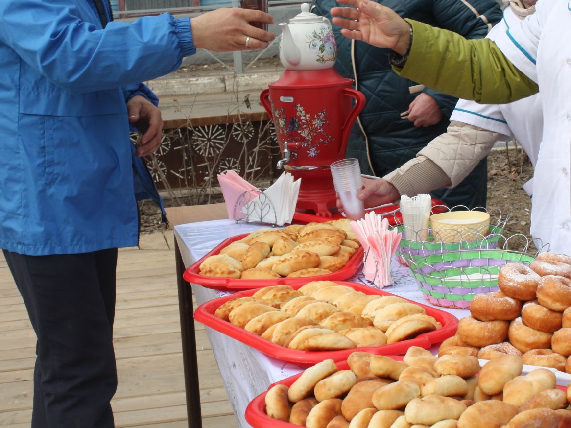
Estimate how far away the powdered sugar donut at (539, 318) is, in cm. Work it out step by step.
Endpoints: (522, 308), (562, 326)
Real size ≈ 7.1 cm
Apparent size = √((562 − 522)² + (326 − 308)²) = 44 px
Focal length ≈ 820 px
Distance from the camera = focal length × real size / apparent size = 820 × 7.1 / 44 = 132.3 cm
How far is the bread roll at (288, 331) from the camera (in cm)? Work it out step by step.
Endpoints: (274, 343), (307, 318)
Real size ≈ 7.9 cm
Apparent size = √((307 − 274)² + (343 − 318)²) = 41 px
Distance from the camera = focal length × real size / apparent size = 820 × 7.9 / 41 = 158.0 cm
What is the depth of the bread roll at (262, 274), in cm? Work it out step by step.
Endpoints: (240, 276), (280, 276)
Real size ≈ 9.8 cm
Apparent size = 280 − 240 = 40 px
Distance from the camera = focal length × real size / apparent size = 820 × 9.8 / 40 = 200.9 cm
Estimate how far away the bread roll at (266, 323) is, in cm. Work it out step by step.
Endpoints: (248, 331), (282, 311)
Real size ≈ 7.9 cm
Apparent size = √((282 − 248)² + (331 − 311)²) = 39 px
Distance from the camera = focal length × real size / apparent size = 820 × 7.9 / 39 = 166.1 cm
